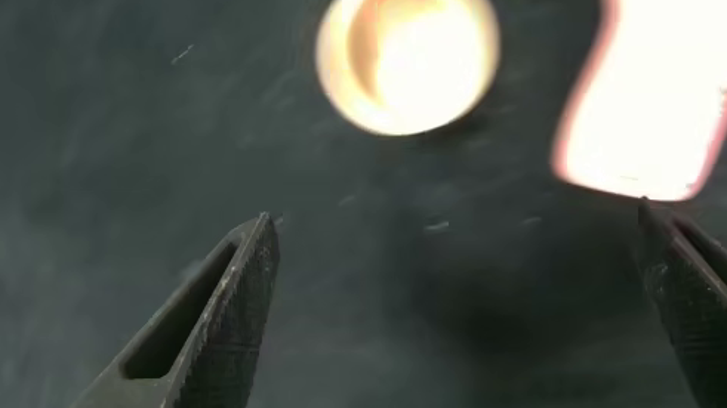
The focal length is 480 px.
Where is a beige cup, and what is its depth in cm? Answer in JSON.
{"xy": [410, 39], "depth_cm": 18.8}
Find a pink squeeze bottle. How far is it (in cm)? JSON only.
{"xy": [659, 85], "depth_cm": 17.5}
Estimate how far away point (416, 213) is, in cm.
22.2
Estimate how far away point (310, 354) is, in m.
0.247
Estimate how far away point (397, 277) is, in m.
0.233
